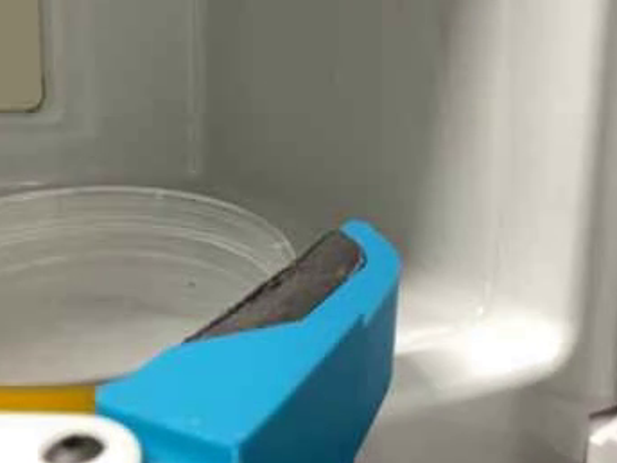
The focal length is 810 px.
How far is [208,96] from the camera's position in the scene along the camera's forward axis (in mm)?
400

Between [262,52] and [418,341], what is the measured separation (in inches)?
7.07

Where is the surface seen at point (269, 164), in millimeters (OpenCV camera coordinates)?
(-17, -29, 351)

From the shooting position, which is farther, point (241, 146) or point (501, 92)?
point (241, 146)

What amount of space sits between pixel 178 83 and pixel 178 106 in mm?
12

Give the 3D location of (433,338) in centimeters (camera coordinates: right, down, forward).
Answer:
(3.3, 2.8, 21.3)

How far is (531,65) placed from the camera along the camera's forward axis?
207mm

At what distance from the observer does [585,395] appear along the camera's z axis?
0.667 ft

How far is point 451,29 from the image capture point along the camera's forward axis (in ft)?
0.77

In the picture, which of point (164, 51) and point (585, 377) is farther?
point (164, 51)

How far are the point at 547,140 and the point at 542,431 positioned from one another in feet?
0.24

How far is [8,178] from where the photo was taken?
14.96 inches

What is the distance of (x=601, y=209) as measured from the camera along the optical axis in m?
0.20

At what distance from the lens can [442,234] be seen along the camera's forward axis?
246 mm

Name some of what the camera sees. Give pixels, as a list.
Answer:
- petri dish (40,322)

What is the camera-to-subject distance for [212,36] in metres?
0.39

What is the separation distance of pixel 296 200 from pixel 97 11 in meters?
0.14

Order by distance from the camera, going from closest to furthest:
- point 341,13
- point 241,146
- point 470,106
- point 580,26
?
point 580,26 → point 470,106 → point 341,13 → point 241,146
